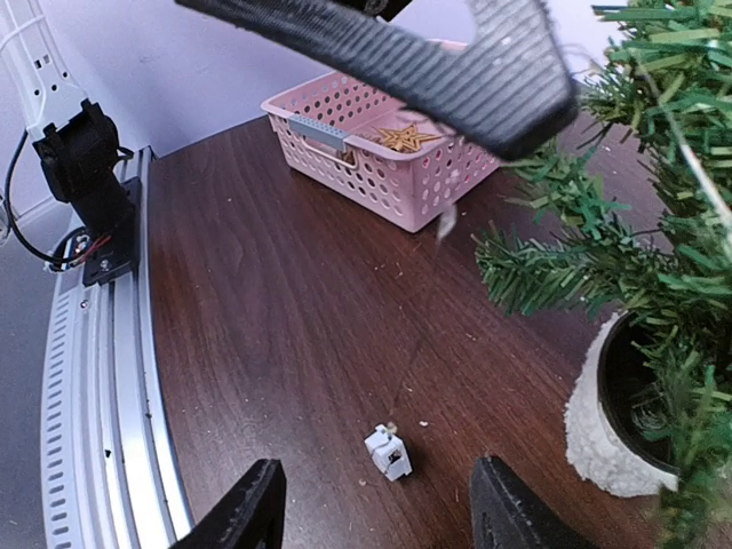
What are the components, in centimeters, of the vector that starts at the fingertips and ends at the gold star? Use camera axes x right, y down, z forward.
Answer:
(4.0, -20.8, 34.0)
